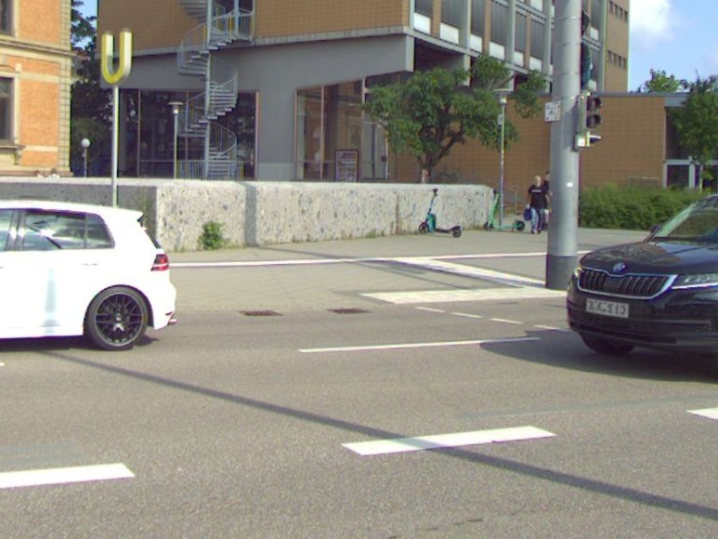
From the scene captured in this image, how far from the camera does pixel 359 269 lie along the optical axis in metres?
16.9

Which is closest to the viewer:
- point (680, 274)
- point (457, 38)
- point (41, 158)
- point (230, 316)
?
point (680, 274)

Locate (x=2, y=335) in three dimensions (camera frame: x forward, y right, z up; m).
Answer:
(8.20, -3.29, -0.60)

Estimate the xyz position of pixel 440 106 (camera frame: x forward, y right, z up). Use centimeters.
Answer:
(3870, 324, 645)

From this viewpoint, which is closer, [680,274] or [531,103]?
[680,274]

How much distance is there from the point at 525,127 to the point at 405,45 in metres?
6.43

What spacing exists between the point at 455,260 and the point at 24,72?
24.1 metres

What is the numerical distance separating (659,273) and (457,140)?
3504 centimetres

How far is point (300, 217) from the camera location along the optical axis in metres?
22.1

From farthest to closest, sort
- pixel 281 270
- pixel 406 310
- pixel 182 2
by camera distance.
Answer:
pixel 182 2 → pixel 281 270 → pixel 406 310

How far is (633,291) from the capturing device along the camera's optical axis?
870 centimetres

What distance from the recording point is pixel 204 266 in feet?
53.1

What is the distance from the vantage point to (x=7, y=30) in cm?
3492

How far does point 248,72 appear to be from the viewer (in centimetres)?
4338

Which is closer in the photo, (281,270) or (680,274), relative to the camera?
(680,274)

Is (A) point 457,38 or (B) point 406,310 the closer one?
(B) point 406,310

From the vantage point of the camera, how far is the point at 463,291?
1504 cm

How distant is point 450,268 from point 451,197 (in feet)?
33.3

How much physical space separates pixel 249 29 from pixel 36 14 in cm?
1042

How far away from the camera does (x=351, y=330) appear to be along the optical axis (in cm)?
1076

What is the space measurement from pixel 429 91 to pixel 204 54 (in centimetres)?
1089

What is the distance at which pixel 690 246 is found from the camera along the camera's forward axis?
353 inches

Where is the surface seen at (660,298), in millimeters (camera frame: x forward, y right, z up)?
(8508, 2501, -211)
